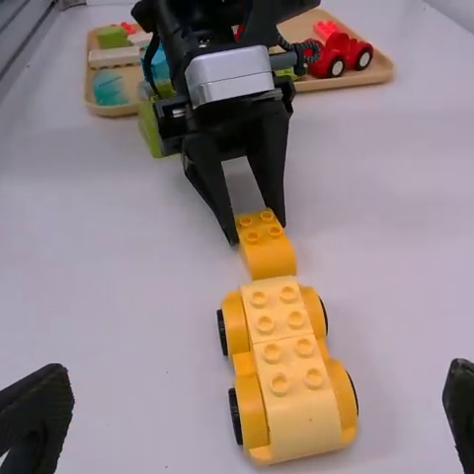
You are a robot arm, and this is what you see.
With y measured upward from the image's bottom edge, which of the block @ (267,251) or the dark wheel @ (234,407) comes first when sorting by y ascending? the dark wheel
If you crop this photo from the top edge downward, is the dark wheel the last of the two to be cut away, compared with the block @ (267,251)? yes
